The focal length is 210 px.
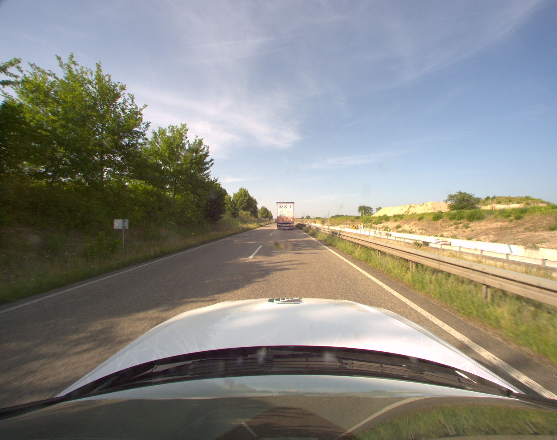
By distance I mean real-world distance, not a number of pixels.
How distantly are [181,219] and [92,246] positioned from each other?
11.0m

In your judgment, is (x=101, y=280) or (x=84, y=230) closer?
(x=101, y=280)

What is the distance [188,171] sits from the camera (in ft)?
58.4

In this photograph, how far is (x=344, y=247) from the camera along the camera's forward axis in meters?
9.93

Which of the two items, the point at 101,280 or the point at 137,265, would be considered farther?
the point at 137,265

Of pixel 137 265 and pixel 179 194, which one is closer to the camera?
pixel 137 265

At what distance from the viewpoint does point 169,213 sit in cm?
1828

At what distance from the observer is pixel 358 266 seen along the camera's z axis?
21.8ft

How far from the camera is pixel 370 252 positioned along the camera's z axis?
7.22 metres

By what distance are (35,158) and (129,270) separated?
5.93 metres

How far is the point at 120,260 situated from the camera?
732 centimetres

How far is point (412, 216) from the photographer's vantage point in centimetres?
7950

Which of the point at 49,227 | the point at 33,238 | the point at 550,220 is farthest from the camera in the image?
the point at 550,220

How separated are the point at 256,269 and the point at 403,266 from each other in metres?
4.15

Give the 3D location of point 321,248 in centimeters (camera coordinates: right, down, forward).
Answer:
(208, 153, 1096)

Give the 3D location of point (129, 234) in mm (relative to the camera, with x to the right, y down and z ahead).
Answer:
(-9287, 967, 12648)

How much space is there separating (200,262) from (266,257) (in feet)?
8.40

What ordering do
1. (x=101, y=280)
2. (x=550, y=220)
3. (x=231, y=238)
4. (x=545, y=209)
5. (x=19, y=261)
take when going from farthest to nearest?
(x=545, y=209), (x=550, y=220), (x=231, y=238), (x=19, y=261), (x=101, y=280)

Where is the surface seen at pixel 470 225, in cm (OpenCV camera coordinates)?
(4422, 151, 4909)

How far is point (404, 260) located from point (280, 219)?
24.0m

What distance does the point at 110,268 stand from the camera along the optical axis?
21.7 feet

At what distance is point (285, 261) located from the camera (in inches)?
298

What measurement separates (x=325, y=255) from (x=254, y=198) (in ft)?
219
